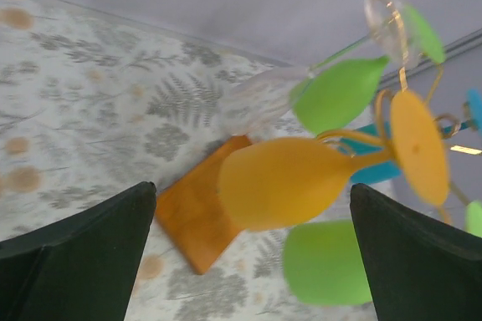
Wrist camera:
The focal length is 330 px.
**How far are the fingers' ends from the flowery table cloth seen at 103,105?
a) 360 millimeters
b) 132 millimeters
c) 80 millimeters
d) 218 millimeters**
a) 360 millimeters

